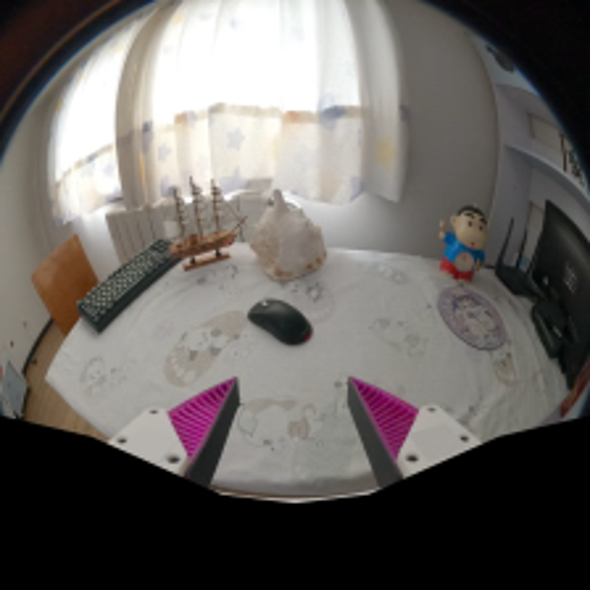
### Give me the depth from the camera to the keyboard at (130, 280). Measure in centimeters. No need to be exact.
That's 46 centimeters.

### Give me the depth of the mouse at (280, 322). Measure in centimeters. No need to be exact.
That's 40 centimeters.

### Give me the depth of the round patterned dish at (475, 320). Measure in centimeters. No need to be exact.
That's 43 centimeters.

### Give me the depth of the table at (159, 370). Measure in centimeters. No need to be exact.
That's 33 centimeters.

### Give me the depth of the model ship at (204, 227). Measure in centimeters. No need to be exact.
That's 54 centimeters.

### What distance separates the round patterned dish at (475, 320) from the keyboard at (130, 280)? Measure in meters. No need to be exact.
Looks like 0.85 meters.

